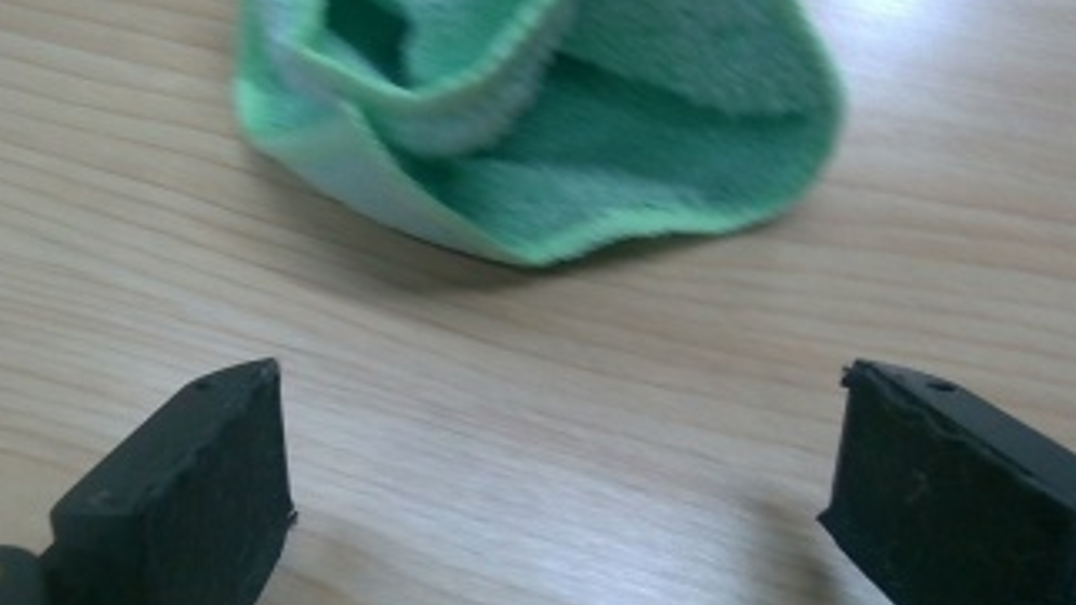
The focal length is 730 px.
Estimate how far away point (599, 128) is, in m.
0.138
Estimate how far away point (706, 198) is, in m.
0.138
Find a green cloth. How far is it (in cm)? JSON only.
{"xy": [543, 108], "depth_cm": 13.7}
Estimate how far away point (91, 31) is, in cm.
18.7
